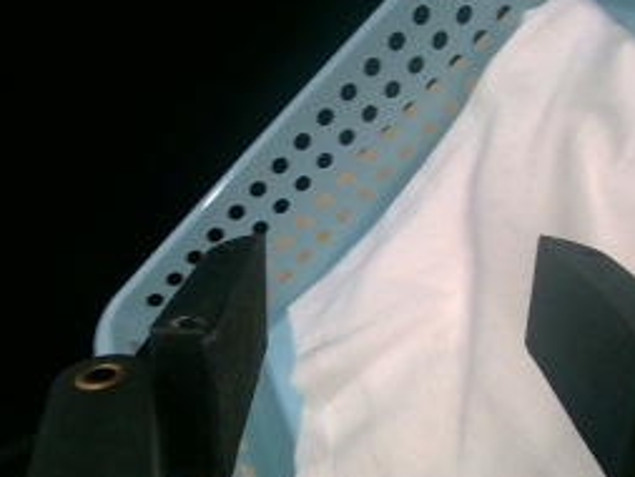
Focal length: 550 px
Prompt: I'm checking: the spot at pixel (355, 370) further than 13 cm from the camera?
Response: yes

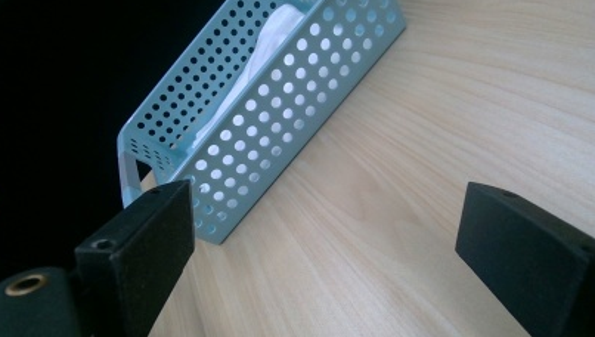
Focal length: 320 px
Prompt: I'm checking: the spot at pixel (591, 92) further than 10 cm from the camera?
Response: yes

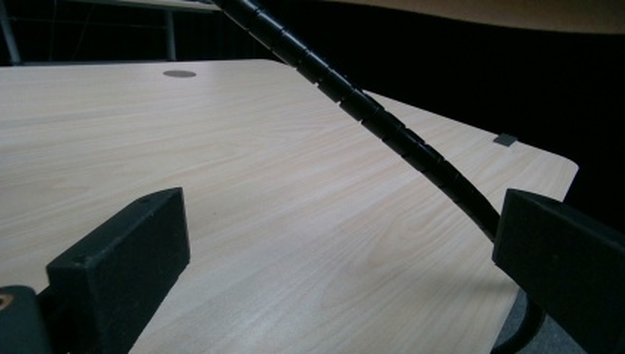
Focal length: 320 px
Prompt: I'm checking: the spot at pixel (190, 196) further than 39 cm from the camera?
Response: no

